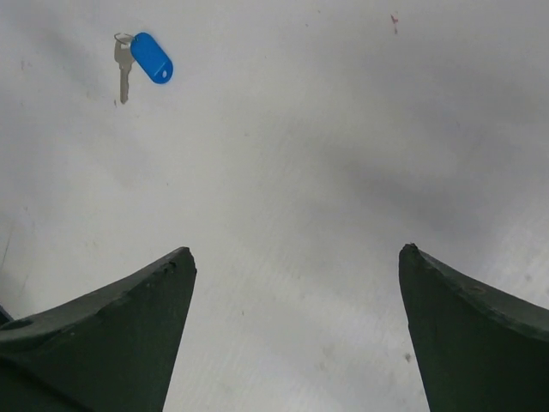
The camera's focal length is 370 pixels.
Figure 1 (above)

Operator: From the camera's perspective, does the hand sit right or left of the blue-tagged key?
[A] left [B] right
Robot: [B]
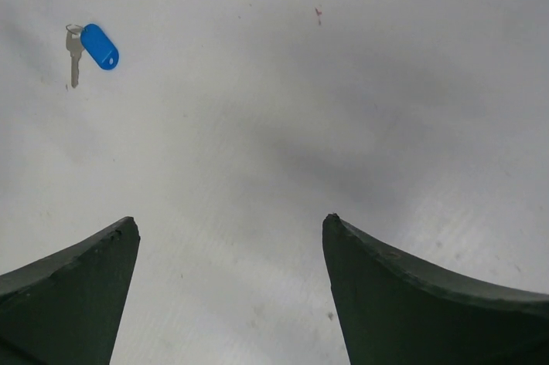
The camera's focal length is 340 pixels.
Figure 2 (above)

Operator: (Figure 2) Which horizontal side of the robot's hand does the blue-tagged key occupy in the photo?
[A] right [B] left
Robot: [B]
